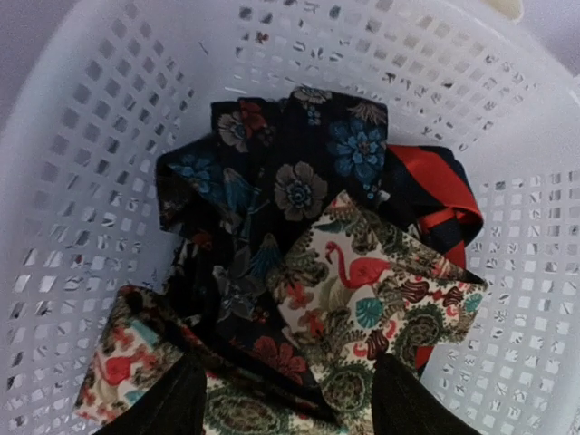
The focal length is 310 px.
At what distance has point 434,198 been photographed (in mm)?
165

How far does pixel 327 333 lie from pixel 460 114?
14.7cm

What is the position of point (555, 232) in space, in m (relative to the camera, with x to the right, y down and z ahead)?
(0.148, 0.011, 0.126)

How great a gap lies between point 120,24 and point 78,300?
12.0 centimetres

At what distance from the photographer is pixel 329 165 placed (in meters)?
0.136

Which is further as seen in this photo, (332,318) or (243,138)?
(243,138)

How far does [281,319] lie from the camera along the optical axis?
0.125 m

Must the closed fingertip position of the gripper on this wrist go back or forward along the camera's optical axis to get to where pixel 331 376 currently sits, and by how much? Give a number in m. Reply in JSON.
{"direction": "forward", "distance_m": 0.023}

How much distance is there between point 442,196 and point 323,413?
0.134 m

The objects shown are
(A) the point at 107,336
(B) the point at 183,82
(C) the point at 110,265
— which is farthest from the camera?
(B) the point at 183,82

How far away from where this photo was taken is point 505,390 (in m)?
0.123

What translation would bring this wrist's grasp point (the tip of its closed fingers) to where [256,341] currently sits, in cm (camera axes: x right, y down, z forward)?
(-1.3, 0.3, 3.1)

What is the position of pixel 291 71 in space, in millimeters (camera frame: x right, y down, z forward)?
(2, -82, 167)

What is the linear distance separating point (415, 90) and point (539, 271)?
4.93 inches

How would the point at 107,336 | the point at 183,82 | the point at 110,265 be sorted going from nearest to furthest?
the point at 107,336
the point at 110,265
the point at 183,82

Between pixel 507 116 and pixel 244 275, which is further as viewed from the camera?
pixel 507 116

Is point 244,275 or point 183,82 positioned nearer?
point 244,275

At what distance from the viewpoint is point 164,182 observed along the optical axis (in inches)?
6.01

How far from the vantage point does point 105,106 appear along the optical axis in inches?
4.23

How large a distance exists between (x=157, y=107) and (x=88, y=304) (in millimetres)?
104

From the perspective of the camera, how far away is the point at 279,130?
0.449 feet

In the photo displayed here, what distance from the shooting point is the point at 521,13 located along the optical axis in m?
0.141

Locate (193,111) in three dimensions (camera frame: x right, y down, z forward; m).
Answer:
(-0.057, -0.061, 0.175)

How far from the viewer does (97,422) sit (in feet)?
0.347

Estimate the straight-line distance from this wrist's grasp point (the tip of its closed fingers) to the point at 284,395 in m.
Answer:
0.040

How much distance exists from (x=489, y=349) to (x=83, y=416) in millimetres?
224

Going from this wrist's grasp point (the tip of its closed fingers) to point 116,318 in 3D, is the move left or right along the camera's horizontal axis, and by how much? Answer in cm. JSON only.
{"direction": "left", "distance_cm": 7.2}
